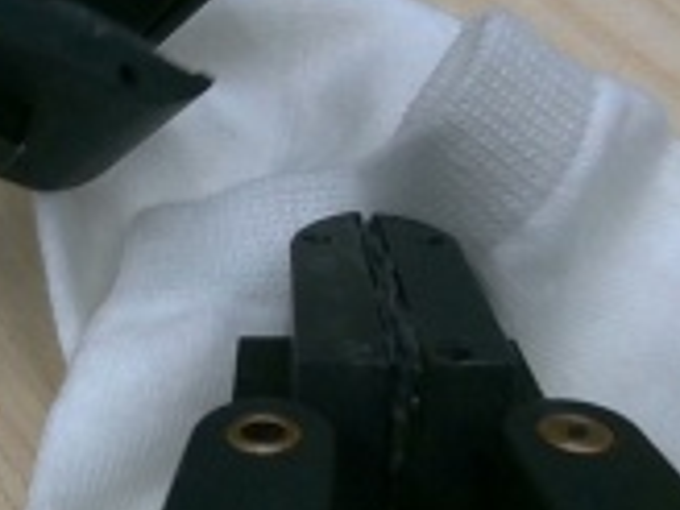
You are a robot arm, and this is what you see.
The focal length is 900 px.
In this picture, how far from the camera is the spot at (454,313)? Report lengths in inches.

About 3.1 inches

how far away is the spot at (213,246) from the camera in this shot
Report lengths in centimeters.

About 9.7 centimeters

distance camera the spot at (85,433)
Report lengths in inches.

About 3.5 inches

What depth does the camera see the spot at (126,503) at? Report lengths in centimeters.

About 8.9 centimeters

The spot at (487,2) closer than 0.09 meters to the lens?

No

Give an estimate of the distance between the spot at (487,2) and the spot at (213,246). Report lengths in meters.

About 0.072 meters

